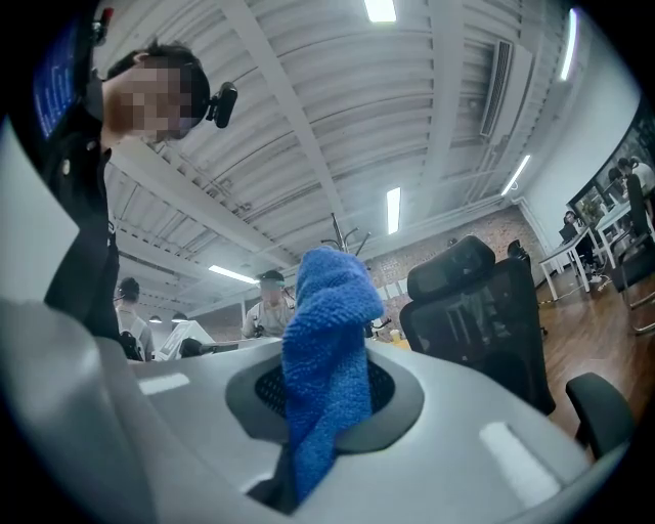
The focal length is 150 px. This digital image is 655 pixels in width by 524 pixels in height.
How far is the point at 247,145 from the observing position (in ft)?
4.031

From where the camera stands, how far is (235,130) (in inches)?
41.47

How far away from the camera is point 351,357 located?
6.7 centimetres

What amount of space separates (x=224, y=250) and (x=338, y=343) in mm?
3193

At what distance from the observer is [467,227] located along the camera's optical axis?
2.733 metres

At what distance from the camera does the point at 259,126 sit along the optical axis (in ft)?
3.602

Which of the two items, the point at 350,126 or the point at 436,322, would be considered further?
the point at 350,126

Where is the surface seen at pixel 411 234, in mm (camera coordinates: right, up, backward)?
(1731, 518, -3038)

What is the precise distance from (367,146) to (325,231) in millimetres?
1589

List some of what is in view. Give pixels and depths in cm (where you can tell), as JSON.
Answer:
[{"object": "cloth", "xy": [329, 348], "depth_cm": 6.5}, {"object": "ceiling", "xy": [337, 112]}]

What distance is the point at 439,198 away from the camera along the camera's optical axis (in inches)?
97.05

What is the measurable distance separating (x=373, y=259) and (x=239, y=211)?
106.64 inches

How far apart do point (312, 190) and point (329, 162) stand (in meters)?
0.458

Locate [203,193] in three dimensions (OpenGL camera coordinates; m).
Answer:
(-1.508, 0.777, -1.451)

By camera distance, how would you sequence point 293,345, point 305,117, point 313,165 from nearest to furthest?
point 293,345, point 305,117, point 313,165

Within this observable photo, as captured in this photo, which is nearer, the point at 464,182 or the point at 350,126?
the point at 350,126

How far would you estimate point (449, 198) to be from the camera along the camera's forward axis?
98.25 inches

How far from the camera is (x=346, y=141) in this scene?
1.474 m
